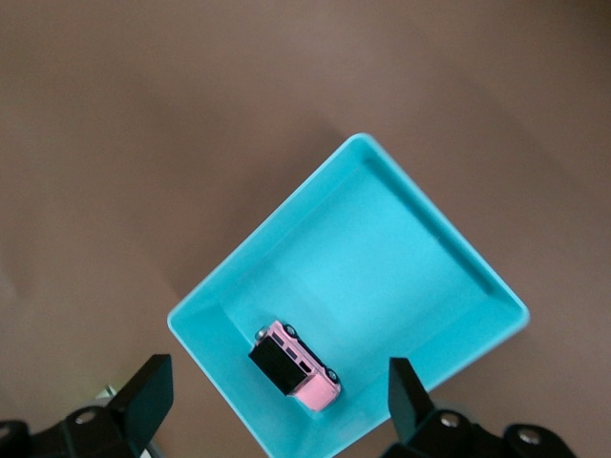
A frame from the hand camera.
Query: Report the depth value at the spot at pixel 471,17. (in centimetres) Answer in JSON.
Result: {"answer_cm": 42.2}
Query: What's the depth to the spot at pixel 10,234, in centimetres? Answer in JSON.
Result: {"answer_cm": 61.2}
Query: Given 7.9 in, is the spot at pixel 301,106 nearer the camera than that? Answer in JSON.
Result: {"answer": false}
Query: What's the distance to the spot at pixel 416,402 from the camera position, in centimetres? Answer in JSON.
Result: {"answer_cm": 11.5}
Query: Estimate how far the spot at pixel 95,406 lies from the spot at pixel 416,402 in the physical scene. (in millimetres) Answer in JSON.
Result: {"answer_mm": 99}
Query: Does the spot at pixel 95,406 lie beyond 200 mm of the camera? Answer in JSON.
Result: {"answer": false}
